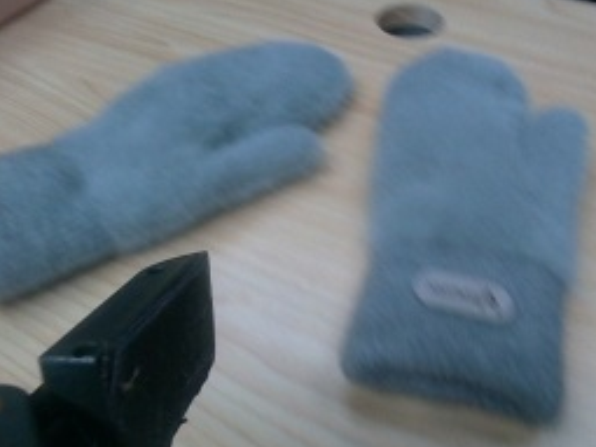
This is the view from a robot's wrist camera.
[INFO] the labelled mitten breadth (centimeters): 9.2
